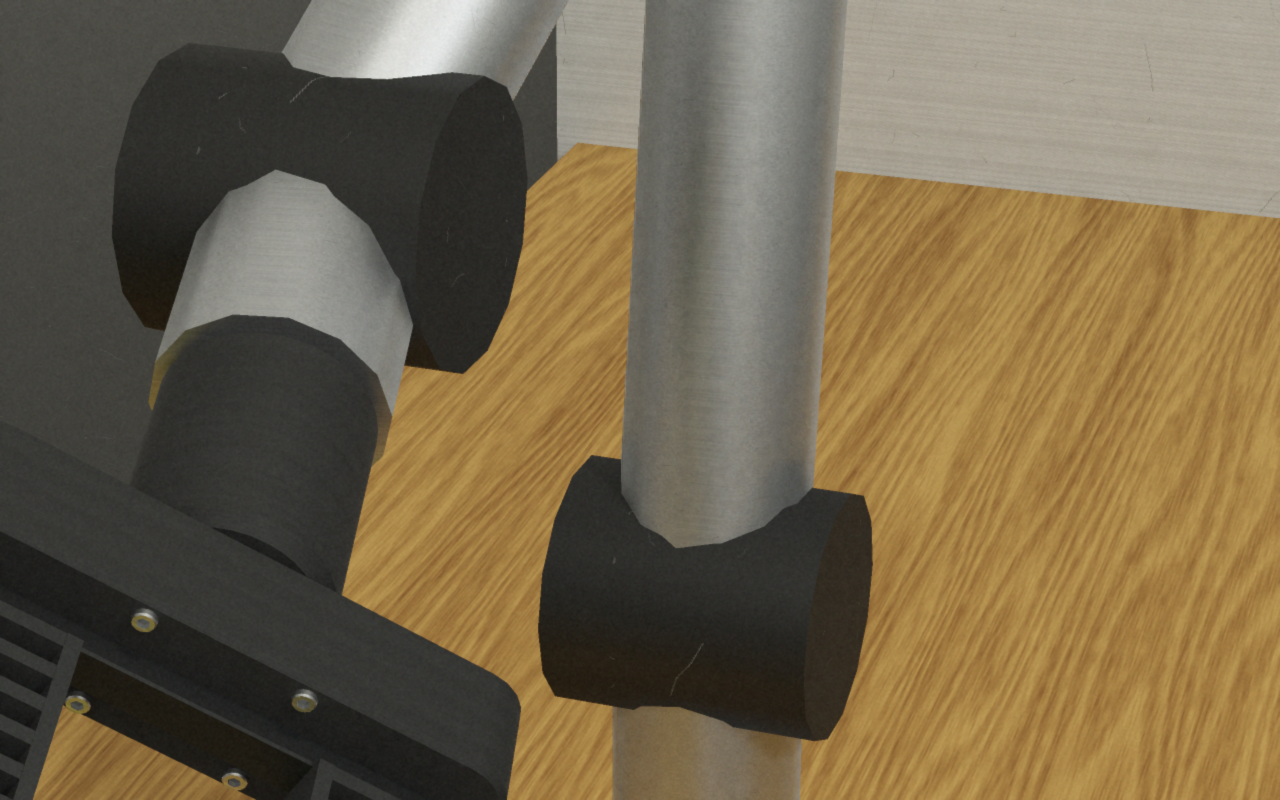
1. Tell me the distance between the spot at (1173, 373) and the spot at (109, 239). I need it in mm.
Approximately 2323 millimeters.
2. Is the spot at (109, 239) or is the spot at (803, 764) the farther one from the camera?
The spot at (109, 239).
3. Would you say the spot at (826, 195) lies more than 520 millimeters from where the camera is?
Yes.
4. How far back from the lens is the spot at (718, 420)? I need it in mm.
Approximately 800 millimeters.
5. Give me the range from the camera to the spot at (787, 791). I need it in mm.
Approximately 847 millimeters.
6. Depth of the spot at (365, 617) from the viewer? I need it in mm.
Approximately 607 millimeters.
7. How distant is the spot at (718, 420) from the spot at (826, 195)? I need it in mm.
Approximately 63 millimeters.
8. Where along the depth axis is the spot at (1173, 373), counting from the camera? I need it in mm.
Approximately 1454 millimeters.
